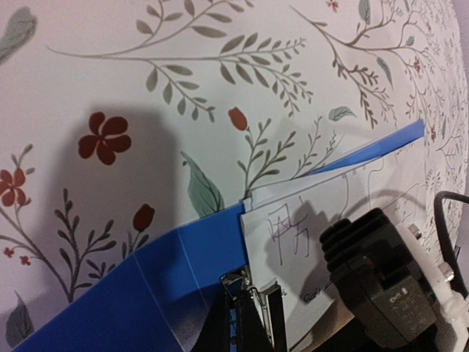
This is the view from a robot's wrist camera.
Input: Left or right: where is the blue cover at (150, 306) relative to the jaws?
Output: left
